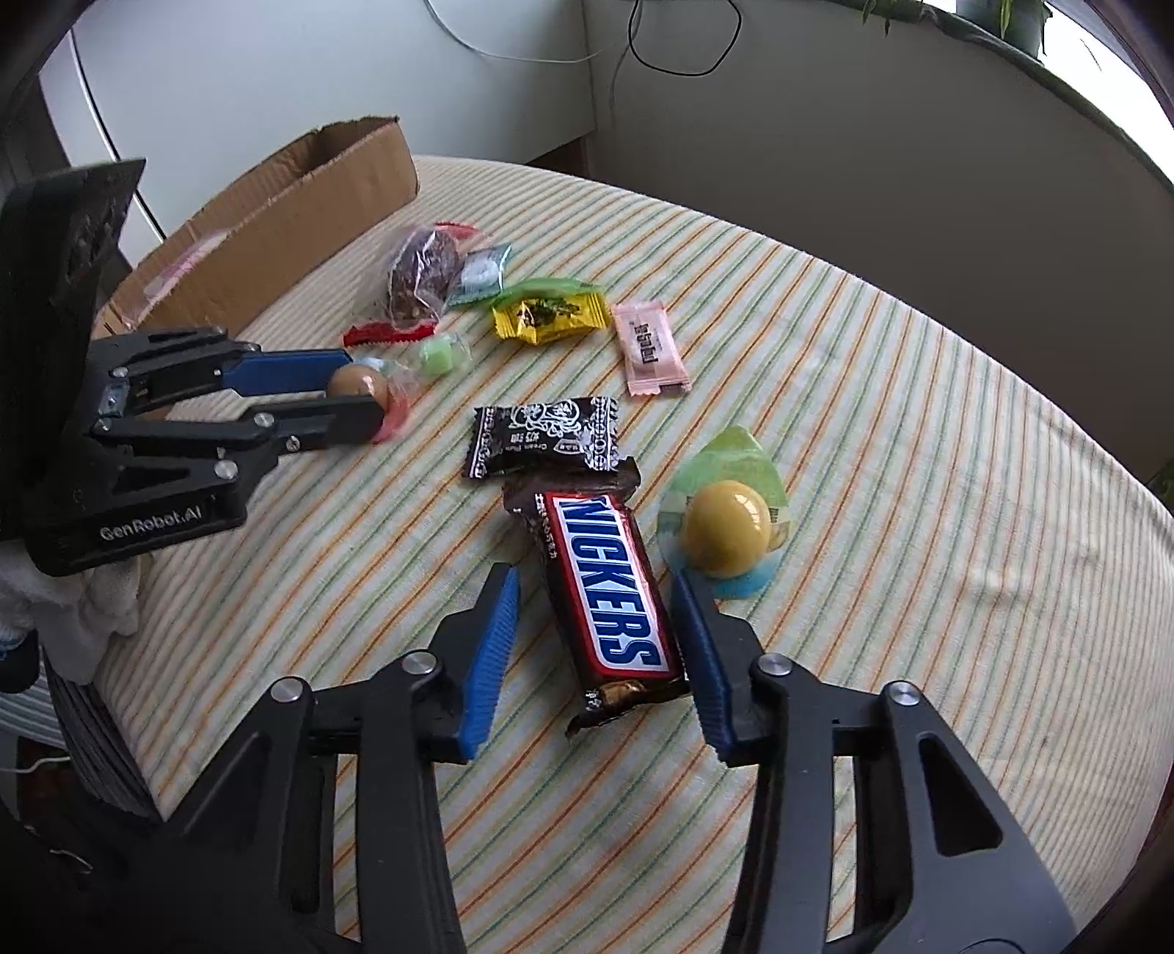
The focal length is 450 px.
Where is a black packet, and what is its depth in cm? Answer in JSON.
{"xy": [547, 437], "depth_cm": 14.3}
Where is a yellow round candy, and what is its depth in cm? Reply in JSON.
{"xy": [727, 536], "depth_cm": 11.6}
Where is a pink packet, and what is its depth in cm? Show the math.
Position in the image: (650, 349)
Endpoints: (622, 353), (675, 342)
Span in the image = sqrt((675 - 622)^2 + (353 - 342)^2) = 54 px
Real span ≈ 2.1 cm
Depth = focal length * real span / span in the image = 450 * 2.1 / 54 = 17.5 cm
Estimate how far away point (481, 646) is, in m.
0.083
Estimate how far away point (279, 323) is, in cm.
20.8
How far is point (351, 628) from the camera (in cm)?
12.4
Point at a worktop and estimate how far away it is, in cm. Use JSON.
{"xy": [918, 441], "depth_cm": 13.9}
